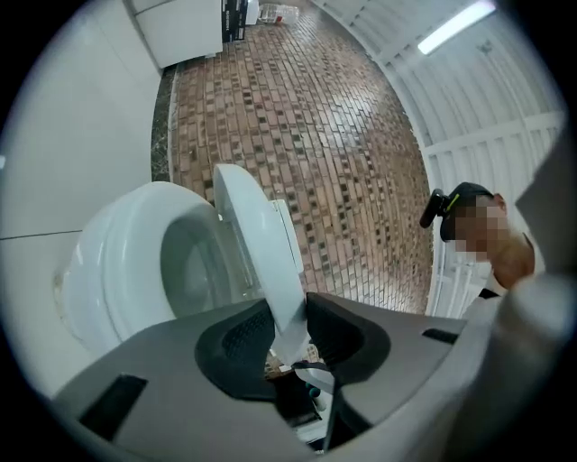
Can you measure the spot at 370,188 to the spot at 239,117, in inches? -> About 39.4 inches apart.
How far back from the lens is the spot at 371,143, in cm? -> About 90.7 centimetres from the camera.
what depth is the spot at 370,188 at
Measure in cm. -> Its depth is about 90.7 centimetres.
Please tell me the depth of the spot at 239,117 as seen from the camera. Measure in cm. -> The spot at 239,117 sits about 66.0 centimetres away.
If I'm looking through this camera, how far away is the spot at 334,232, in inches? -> About 33.2 inches.
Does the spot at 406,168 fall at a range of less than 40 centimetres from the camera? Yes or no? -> No
